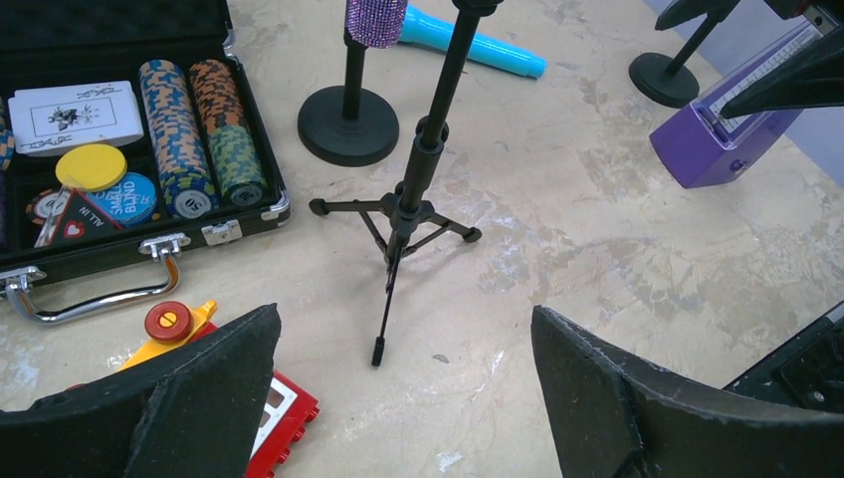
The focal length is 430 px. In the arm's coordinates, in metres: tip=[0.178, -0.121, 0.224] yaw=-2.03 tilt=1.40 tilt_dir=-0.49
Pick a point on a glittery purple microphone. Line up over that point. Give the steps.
Glittery purple microphone: at (370, 20)
Spot straight below the gripper: (361, 420)
Error right in the image ~ -0.025 m (measured in the arm's xy plane; from this camera angle, the point appears right of the landing spot)
Error up in the image ~ 0.203 m
Image right, in the arm's axes = (cos(yaw), sin(yaw)) = (cos(-2.03), sin(-2.03)) = (-0.443, -0.896)
Image up, in the arm's axes = (-sin(yaw), cos(yaw)) = (0.896, -0.443)
Move = error right * image right + error up * image up = -0.025 * (-0.443, -0.896) + 0.203 * (0.896, -0.443) = (0.193, -0.068) m
New position = tip + move = (0.178, -0.121) + (0.193, -0.068) = (0.371, -0.189) m
Distance to move = sqrt(0.193**2 + (-0.068)**2) = 0.205 m
Lined up before moving (within 0.02 m)? 0.205 >= 0.02, so no
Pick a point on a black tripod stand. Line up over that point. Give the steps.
Black tripod stand: at (408, 211)
Spot straight below the gripper: (361, 420)
Error right in the image ~ 0.017 m
Error up in the image ~ 0.128 m
Image right, in the arm's axes = (cos(yaw), sin(yaw)) = (cos(-2.03), sin(-2.03)) = (-0.443, -0.896)
Image up, in the arm's axes = (-sin(yaw), cos(yaw)) = (0.896, -0.443)
Move = error right * image right + error up * image up = 0.017 * (-0.443, -0.896) + 0.128 * (0.896, -0.443) = (0.107, -0.072) m
New position = tip + move = (0.178, -0.121) + (0.107, -0.072) = (0.285, -0.193) m
Distance to move = sqrt(0.107**2 + (-0.072)**2) = 0.129 m
Lined up before moving (within 0.02 m)? 0.129 >= 0.02, so no
